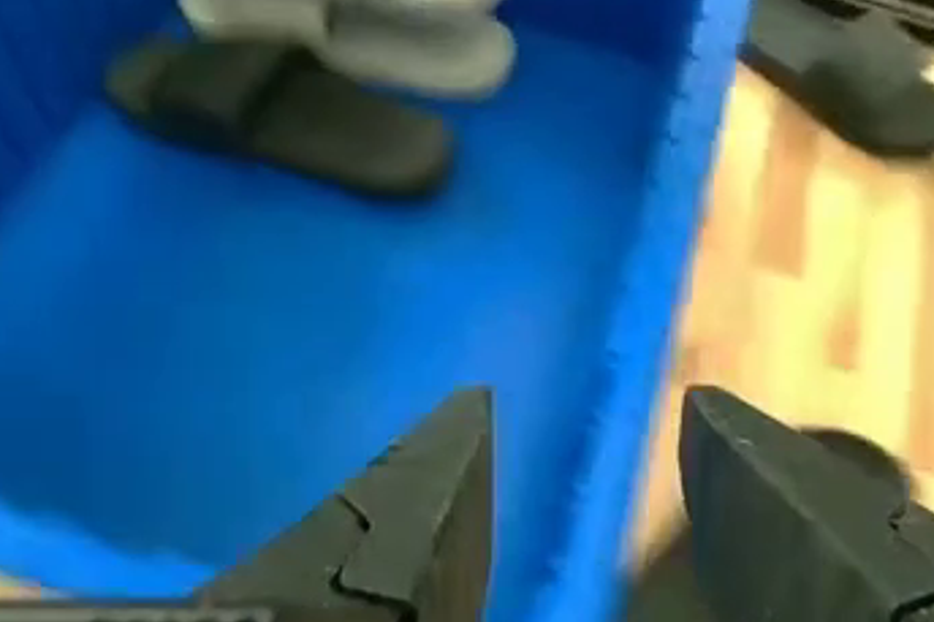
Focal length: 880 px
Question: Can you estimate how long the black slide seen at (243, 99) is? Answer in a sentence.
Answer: I'd guess 25.2 centimeters.

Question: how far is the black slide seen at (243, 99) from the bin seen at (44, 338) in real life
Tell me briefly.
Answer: Straight line: 19.9 centimeters.

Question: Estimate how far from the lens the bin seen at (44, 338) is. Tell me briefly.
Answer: Around 54.5 centimeters.

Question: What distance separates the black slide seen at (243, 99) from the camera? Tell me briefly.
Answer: Approximately 59.8 centimeters.

